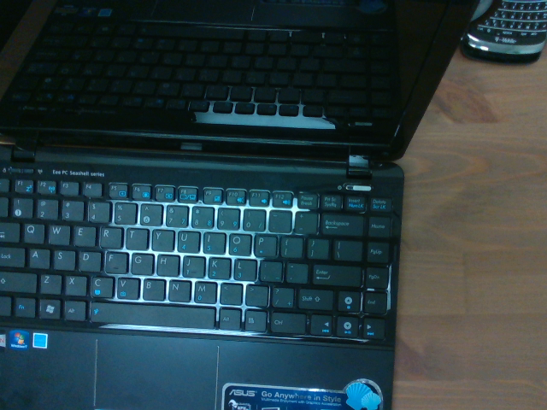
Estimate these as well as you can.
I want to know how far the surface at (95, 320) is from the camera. 31.1 cm
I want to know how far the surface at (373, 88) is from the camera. 32.1 cm
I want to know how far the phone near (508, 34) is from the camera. 35.8 cm
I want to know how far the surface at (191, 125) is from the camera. 32.3 cm
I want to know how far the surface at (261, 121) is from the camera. 32.2 cm
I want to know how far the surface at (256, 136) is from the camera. 32.2 cm
